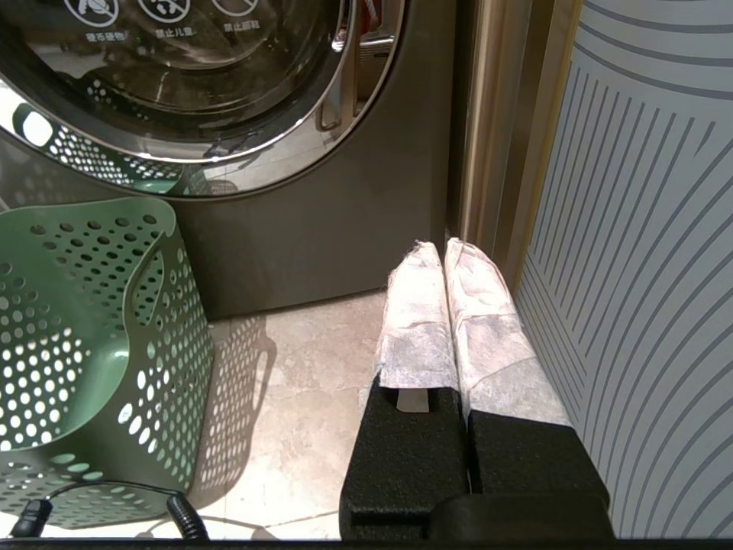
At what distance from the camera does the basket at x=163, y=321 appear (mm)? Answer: 646mm
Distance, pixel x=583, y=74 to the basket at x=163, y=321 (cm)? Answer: 55.8cm
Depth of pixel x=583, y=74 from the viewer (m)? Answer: 0.289m
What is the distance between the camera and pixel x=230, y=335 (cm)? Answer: 92.5cm
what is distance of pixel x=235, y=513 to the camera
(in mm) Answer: 715mm
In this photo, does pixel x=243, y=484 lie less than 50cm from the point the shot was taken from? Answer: no
